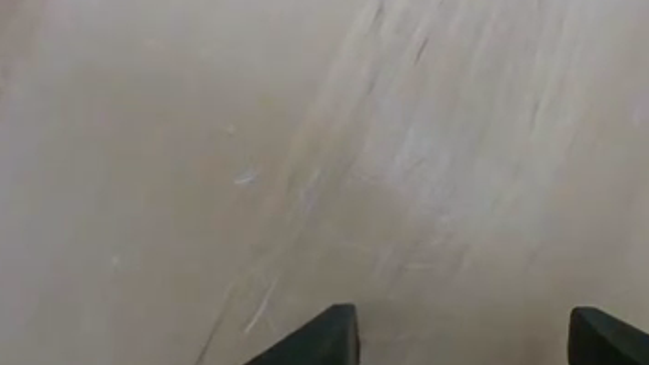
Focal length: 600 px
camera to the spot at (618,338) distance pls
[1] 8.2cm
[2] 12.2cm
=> 1
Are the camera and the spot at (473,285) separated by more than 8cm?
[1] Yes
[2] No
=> 1
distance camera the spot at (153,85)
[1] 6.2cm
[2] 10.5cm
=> 2
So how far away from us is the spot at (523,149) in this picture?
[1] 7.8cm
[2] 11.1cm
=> 2
